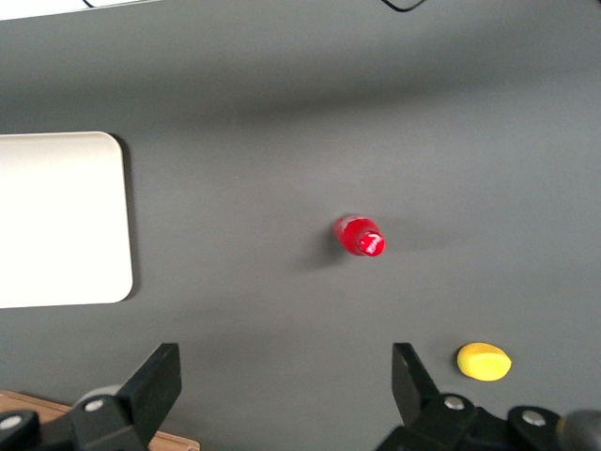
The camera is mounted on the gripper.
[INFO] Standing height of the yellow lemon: 4.4 cm
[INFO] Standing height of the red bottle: 19.2 cm
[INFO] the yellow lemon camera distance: 58.0 cm
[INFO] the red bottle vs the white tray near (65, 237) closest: the red bottle
